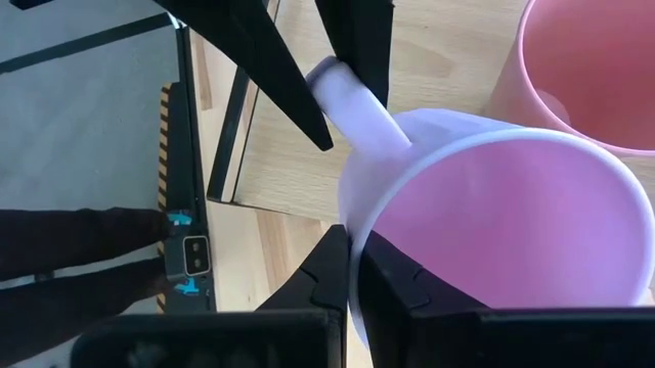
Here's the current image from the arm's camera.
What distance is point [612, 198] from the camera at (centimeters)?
9.1cm
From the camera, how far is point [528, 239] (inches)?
4.7in
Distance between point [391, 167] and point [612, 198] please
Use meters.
0.063m
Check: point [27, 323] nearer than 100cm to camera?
Yes
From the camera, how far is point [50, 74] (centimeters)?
156.2cm
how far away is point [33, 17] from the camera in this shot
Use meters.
1.636m
